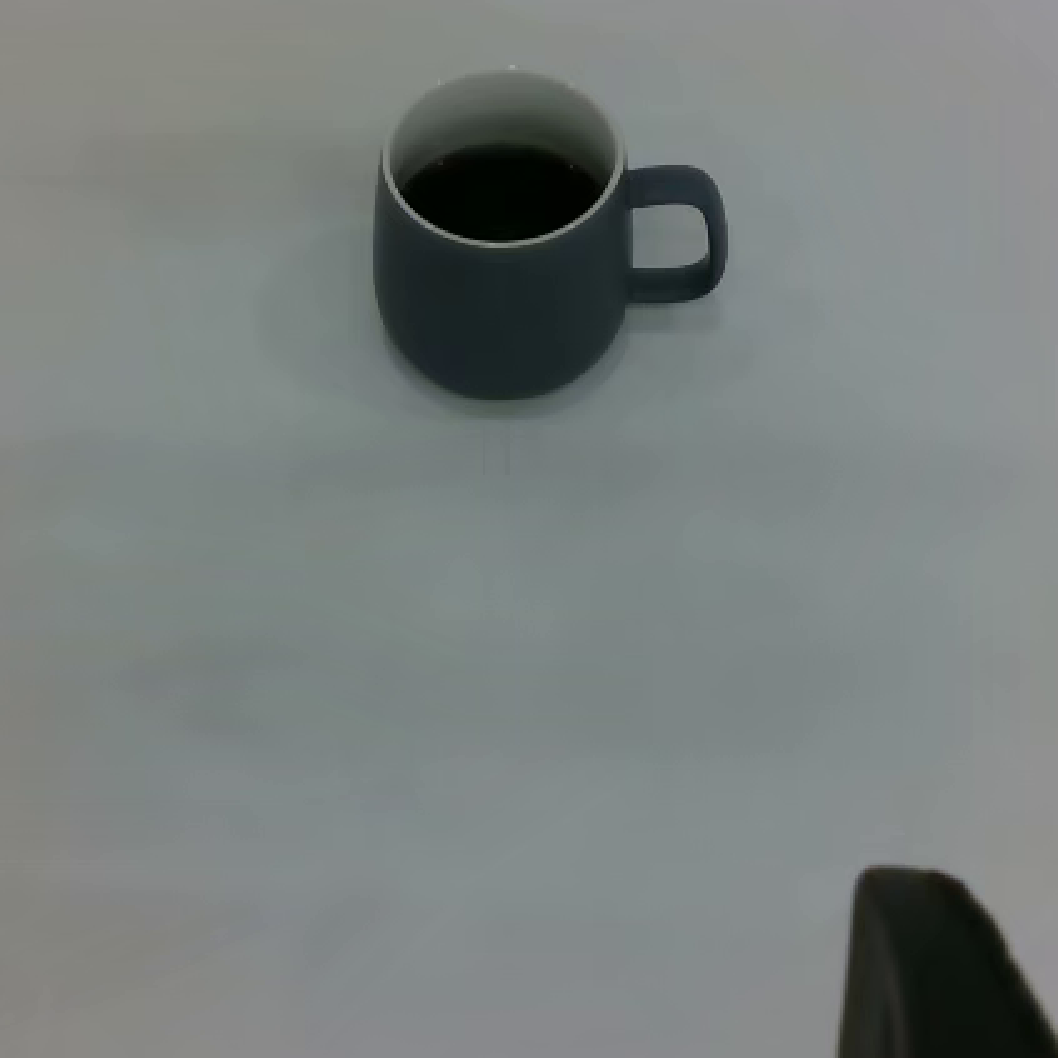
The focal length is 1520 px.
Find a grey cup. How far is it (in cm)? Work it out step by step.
Pixel: (488, 293)
Endpoints: (439, 85), (607, 346)
Size in pixels = √((607 − 439)² + (346 − 85)²) = 310 px
Real size ≈ 11.0 cm
Distance from the camera = focal length × real size ÷ size in pixels = 1520 × 11.0 ÷ 310 = 53.9 cm
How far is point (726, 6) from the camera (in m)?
0.66
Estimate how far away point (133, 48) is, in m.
0.65
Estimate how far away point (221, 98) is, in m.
0.63
